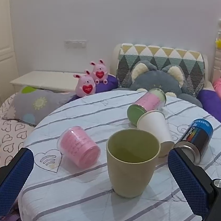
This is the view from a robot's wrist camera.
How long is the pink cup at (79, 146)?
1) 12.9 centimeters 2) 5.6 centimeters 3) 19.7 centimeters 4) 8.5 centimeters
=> 4
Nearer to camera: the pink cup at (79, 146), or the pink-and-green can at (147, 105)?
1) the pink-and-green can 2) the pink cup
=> 2
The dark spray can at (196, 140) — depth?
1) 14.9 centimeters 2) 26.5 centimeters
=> 2
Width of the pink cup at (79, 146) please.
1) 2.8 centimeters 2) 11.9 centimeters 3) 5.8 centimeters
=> 3
